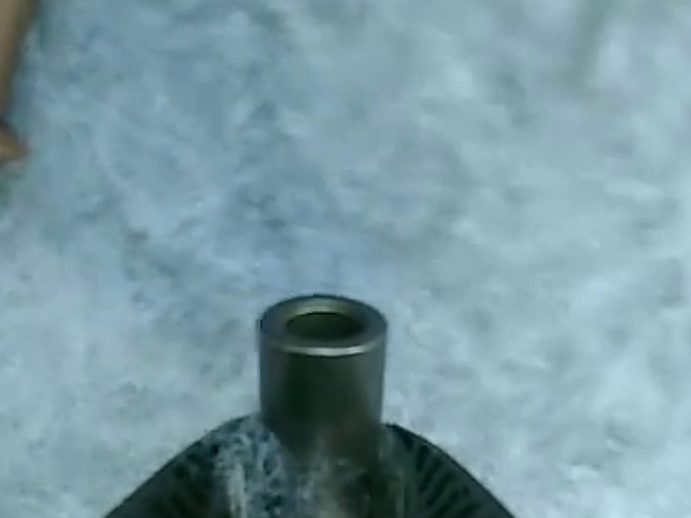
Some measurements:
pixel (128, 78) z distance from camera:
4.9 inches
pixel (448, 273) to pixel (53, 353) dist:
2.9 inches
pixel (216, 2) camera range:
4.7 inches
